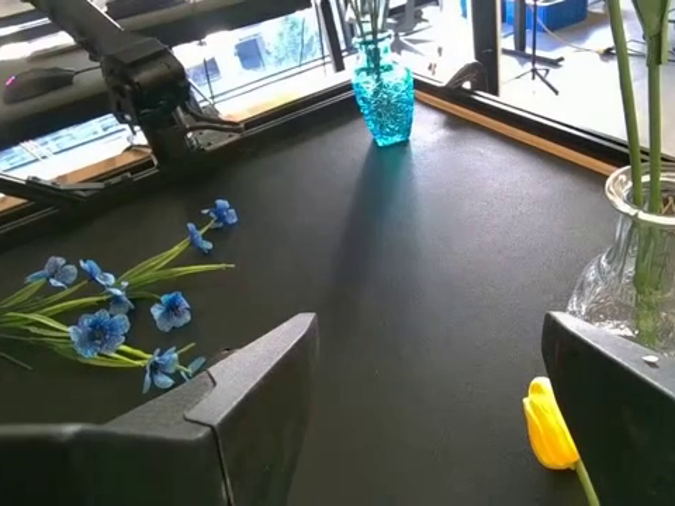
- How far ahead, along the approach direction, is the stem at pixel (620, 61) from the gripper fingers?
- 12.6 cm in the pointing direction.
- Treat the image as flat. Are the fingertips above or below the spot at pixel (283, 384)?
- In the image, the fingertips are above the spot at pixel (283, 384).
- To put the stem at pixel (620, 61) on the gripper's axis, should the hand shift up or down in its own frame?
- To aim directly at the stem at pixel (620, 61), the end effector must shift, in its own frame, up.
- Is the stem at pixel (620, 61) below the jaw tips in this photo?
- No.
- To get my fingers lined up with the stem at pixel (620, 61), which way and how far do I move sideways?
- Roughly 9.2 cm right for the stem at pixel (620, 61).
